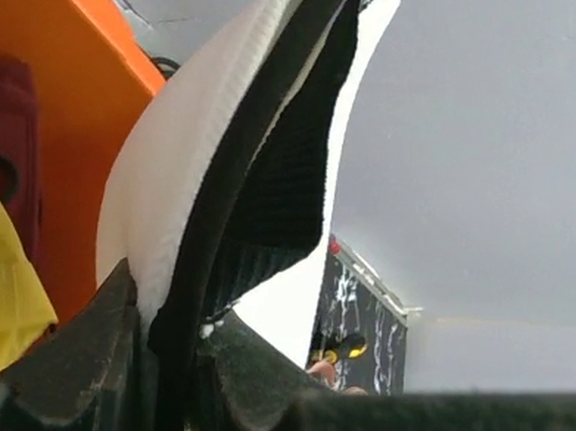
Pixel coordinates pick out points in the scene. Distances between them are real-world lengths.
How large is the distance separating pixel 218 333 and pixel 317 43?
0.059 m

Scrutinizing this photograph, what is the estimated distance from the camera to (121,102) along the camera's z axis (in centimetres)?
33.3

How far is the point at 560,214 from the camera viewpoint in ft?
2.305

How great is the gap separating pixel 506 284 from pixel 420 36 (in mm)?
506

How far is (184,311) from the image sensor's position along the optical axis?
107 mm

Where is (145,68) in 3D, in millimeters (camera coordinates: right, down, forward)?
(-76, -79, 331)

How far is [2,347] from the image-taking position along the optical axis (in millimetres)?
238

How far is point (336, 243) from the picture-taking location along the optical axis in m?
0.811

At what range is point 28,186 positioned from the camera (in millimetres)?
296

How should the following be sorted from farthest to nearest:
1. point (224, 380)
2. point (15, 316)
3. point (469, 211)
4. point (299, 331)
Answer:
point (469, 211), point (15, 316), point (299, 331), point (224, 380)

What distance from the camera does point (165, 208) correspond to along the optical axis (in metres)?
0.119

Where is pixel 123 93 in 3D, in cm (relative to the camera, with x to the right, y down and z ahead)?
(-8.8, -6.5, 32.9)

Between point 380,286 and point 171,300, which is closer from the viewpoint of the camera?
point 171,300

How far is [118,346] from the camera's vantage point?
9.0cm

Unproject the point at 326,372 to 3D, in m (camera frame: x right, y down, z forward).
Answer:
(0.039, 0.173, 0.723)

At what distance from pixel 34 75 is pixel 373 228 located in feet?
1.814

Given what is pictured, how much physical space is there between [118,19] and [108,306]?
0.804ft

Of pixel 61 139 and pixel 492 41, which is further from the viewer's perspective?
pixel 492 41

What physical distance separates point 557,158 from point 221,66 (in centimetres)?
54.5

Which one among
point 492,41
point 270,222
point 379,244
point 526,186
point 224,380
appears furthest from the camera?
point 379,244

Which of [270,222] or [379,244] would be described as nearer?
[270,222]

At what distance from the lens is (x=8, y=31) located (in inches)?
11.48

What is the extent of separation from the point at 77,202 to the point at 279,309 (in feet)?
0.729
